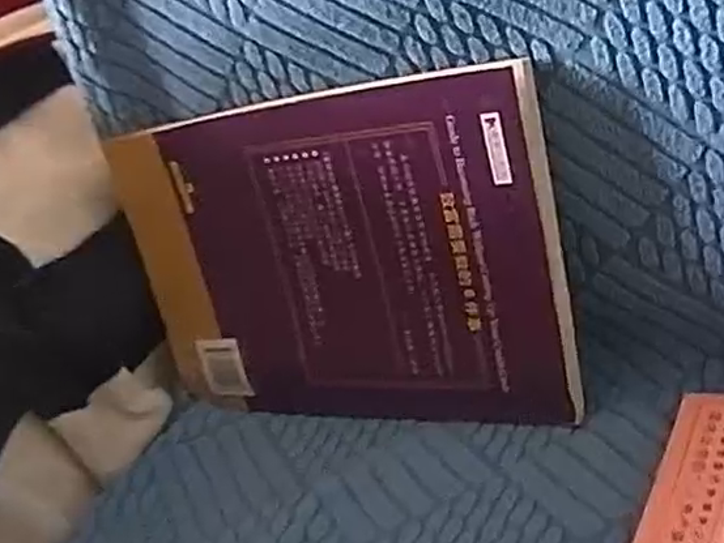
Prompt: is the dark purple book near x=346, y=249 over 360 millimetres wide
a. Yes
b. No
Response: b

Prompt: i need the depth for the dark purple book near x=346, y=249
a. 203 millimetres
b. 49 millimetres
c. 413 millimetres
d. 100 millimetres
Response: c

